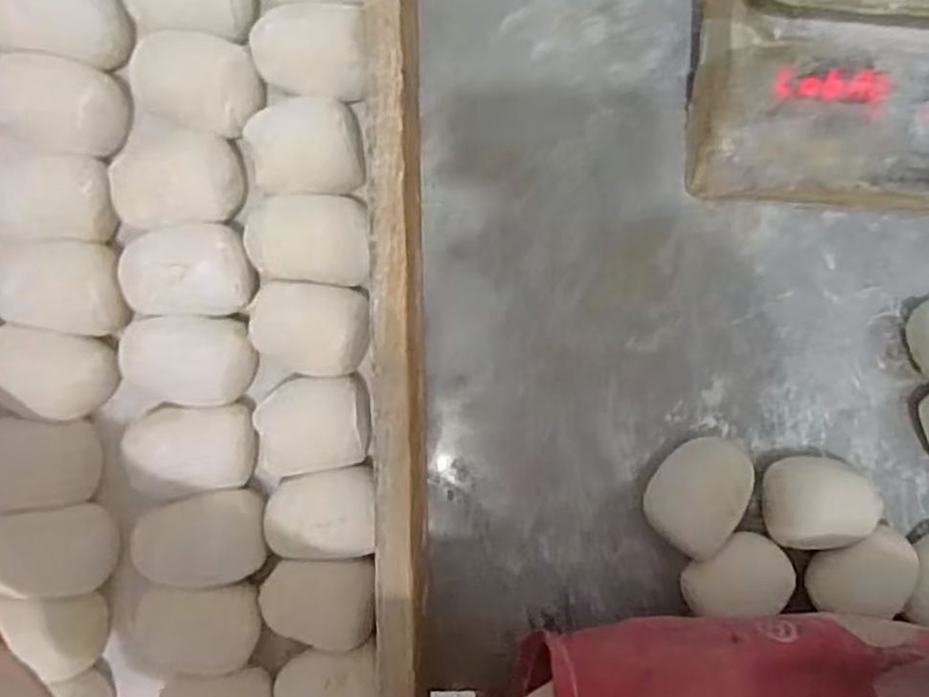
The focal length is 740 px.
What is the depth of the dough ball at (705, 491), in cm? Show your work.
Opposite edges: (737, 443), (667, 541)
Physical size ≈ 7.0 cm
Size in the image = sqrt((737 - 667)^2 + (541 - 443)^2) = 120 px
Depth = focal length * physical size / size in the image = 740 * 7.0 / 120 = 43.2 cm
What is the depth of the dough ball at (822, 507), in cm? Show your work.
Opposite edges: (761, 502), (883, 502)
Physical size ≈ 7.1 cm
Size in the image = 883 - 761 = 122 px
Depth = focal length * physical size / size in the image = 740 * 7.1 / 122 = 43.1 cm
